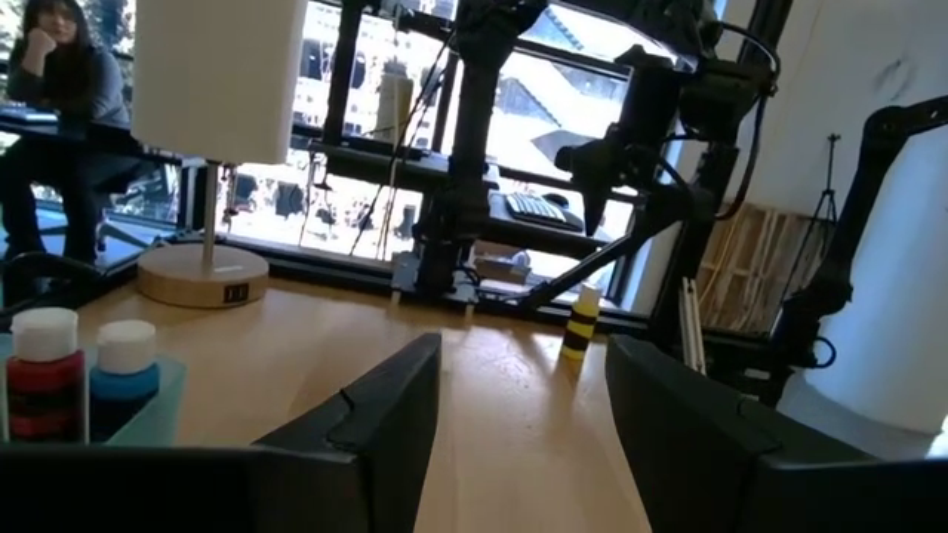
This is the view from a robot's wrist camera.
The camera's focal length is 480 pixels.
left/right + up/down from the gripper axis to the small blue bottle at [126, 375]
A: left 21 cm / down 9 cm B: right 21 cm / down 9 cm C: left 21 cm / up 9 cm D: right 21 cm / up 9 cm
A: left 21 cm / down 9 cm
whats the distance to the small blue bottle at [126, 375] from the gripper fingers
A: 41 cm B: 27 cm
B: 27 cm
